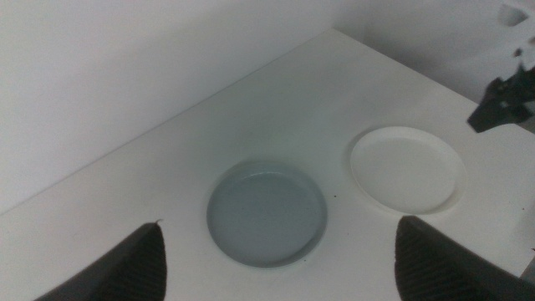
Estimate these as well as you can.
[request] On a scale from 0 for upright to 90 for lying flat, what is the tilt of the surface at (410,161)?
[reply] Roughly 90 degrees.
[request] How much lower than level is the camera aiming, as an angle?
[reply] Roughly 49 degrees.
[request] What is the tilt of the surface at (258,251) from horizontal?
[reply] Roughly 1 degree.
